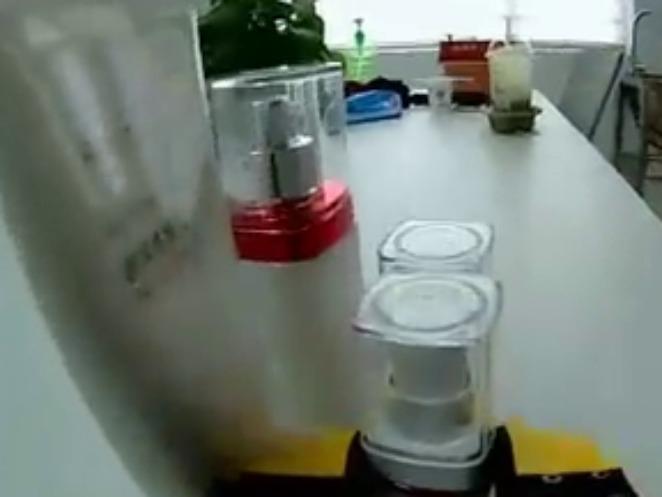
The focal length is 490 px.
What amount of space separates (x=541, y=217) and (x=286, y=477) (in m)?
0.426

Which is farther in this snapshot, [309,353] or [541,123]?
[541,123]

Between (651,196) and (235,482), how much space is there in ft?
7.269

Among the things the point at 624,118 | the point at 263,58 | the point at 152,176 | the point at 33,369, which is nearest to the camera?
the point at 152,176

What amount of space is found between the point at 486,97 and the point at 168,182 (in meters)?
1.249

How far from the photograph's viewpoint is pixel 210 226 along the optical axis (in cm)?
9.3

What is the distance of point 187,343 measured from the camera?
8.1cm

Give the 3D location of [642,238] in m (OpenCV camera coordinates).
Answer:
(0.279, -0.005, 0.374)

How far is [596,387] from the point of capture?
0.221 meters

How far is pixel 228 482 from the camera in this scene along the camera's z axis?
0.293 feet

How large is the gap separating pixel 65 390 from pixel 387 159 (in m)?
0.570

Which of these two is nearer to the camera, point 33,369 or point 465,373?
point 465,373

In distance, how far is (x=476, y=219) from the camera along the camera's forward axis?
1.513 ft

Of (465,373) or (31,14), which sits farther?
(465,373)

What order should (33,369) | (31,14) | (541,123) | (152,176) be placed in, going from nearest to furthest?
1. (31,14)
2. (152,176)
3. (33,369)
4. (541,123)

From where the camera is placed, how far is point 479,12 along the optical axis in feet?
6.590

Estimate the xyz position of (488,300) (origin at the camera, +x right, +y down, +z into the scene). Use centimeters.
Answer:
(3.0, 1.0, 9.1)

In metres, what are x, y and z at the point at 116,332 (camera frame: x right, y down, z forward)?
(-0.033, 0.013, 0.068)

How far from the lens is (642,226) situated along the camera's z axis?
1.300ft

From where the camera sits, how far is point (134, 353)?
7.1cm

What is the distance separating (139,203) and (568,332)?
0.271m

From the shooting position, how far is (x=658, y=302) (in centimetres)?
27.8

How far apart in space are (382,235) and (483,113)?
784 mm
